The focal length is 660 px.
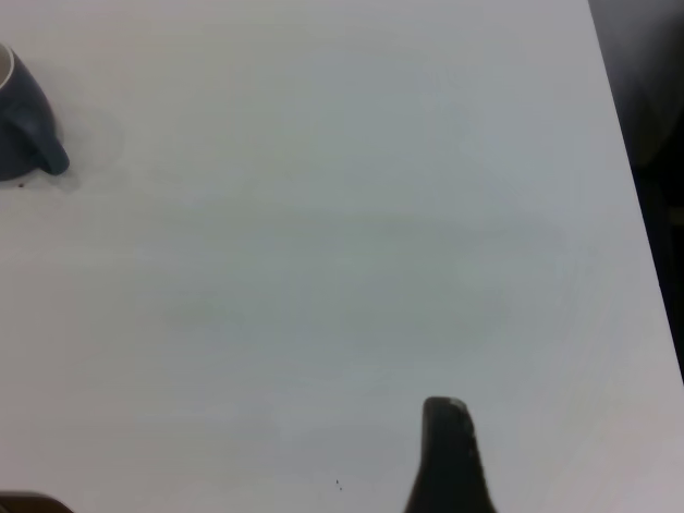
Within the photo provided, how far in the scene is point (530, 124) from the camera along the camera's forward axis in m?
0.60

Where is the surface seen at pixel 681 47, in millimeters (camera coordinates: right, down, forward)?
(474, -293, 939)

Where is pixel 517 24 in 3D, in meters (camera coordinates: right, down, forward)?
(0.173, -0.228, 0.660)

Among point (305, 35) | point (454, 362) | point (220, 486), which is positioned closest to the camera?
point (220, 486)

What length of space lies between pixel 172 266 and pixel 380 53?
0.29 m

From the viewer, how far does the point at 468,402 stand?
1.544 ft

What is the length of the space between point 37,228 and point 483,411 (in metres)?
0.37

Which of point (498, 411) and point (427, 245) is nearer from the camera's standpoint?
point (498, 411)

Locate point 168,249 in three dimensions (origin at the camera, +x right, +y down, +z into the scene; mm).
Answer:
(-137, -5, 523)

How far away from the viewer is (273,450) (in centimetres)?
45.0

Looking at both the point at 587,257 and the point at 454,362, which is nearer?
the point at 454,362

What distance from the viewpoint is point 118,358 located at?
478 mm

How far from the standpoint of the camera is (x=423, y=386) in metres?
0.47

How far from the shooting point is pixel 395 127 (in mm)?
591

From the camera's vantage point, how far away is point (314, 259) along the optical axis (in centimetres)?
52.3

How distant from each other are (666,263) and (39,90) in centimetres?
69.2

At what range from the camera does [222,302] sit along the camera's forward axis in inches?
19.79

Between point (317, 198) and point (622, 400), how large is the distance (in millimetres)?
277

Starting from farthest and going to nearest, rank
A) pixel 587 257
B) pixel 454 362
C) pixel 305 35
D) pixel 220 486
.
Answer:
pixel 305 35 → pixel 587 257 → pixel 454 362 → pixel 220 486

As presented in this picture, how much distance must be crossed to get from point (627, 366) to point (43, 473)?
0.41 metres

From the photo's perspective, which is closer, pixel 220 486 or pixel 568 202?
pixel 220 486

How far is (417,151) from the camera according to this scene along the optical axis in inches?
22.79

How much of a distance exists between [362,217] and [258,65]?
190 mm
